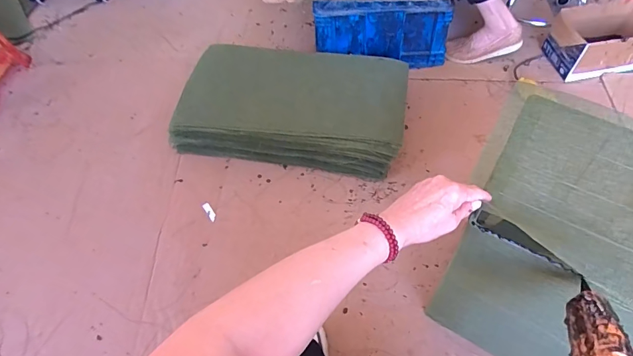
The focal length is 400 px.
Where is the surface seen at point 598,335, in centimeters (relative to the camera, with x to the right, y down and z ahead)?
(27.7, 15.5, 36.3)

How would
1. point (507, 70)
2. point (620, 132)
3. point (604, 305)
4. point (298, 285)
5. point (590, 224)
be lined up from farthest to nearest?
point (507, 70)
point (620, 132)
point (590, 224)
point (604, 305)
point (298, 285)

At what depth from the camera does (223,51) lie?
1.21 m

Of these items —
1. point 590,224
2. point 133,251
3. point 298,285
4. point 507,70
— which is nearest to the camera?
point 298,285

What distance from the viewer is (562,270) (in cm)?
45.5

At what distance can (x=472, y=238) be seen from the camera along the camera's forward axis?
52.8cm

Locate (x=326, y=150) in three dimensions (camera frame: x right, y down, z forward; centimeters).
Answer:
(2.8, -6.9, 102.2)

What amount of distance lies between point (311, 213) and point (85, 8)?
1261mm

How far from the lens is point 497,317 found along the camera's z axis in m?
0.64

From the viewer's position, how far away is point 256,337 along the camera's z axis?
1.006 ft

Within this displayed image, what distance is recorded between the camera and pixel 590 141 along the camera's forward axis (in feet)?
1.82

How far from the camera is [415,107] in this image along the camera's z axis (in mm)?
1182

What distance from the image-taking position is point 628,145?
1.768ft

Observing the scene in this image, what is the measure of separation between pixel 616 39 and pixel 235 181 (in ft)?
3.81

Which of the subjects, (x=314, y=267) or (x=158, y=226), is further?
(x=158, y=226)

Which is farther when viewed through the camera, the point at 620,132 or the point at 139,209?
the point at 139,209

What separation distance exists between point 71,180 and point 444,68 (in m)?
1.14

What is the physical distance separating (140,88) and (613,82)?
1477 mm

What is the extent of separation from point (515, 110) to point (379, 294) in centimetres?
48.0

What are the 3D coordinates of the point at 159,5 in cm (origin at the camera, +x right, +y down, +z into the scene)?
(-59.1, -65.1, 159.9)

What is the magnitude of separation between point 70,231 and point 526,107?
41.99 inches

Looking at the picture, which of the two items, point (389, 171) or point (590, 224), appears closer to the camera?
point (590, 224)

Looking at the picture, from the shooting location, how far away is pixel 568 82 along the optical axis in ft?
3.86
